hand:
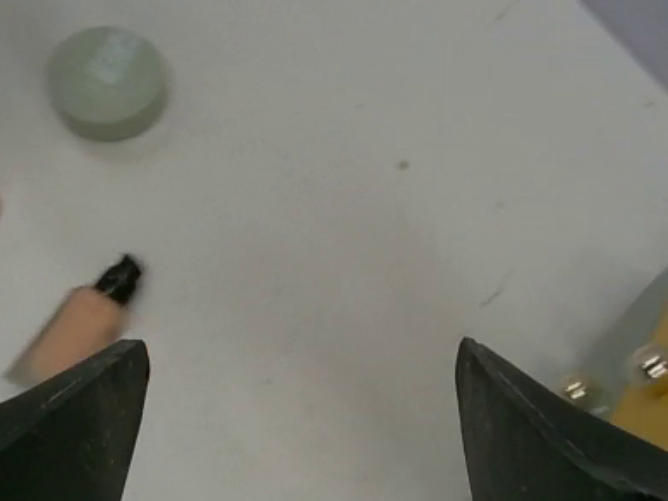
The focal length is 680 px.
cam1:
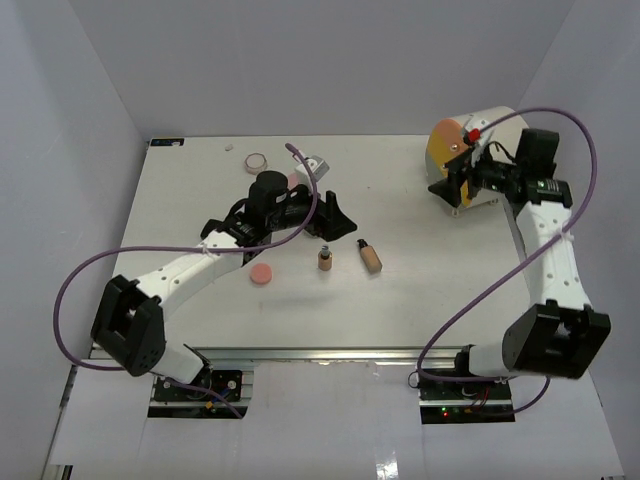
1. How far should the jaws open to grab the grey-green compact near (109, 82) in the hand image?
8.1 cm
